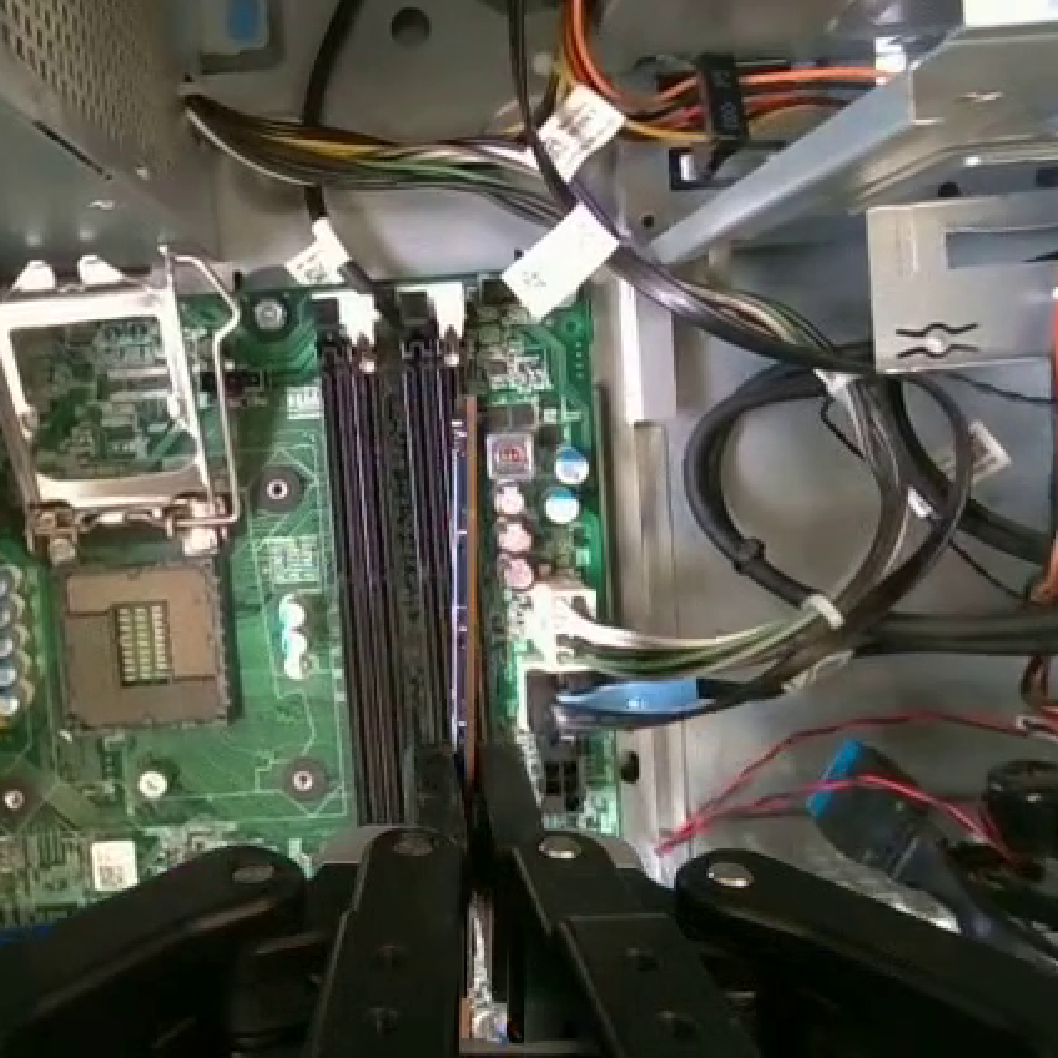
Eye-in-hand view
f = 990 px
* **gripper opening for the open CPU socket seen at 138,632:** 40 mm
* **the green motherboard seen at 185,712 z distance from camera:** 251 mm
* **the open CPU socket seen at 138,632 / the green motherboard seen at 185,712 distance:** 24 mm
